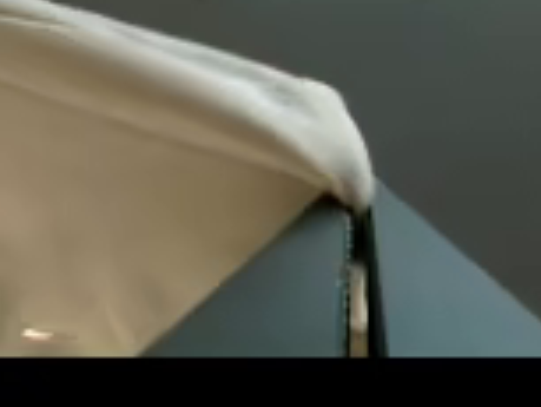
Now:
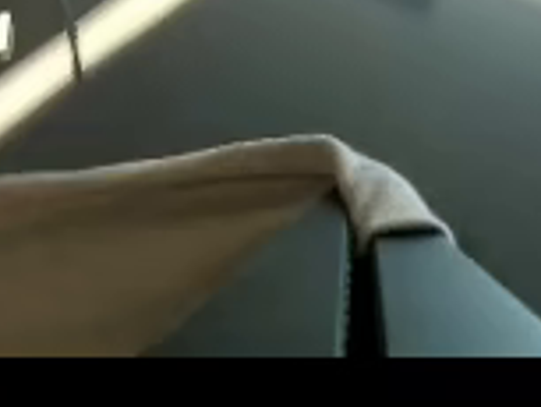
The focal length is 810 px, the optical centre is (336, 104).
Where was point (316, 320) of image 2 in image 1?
on the gripper
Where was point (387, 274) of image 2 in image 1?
on the gripper
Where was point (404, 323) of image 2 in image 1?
on the gripper
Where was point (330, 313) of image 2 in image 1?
on the gripper
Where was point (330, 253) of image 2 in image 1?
on the gripper
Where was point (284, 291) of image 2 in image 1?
on the gripper
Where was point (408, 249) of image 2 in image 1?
on the gripper
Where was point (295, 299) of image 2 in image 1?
on the gripper
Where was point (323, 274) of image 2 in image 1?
on the gripper
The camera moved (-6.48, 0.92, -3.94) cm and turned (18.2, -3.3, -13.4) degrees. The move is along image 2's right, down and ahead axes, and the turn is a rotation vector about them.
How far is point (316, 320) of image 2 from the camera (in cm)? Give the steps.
Match in image 1: it moves with the camera, so can't triangulate
Depth by eye: about 10.6 cm
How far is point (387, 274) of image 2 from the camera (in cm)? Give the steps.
Match in image 1: it moves with the camera, so can't triangulate
Depth by eye: about 12.3 cm
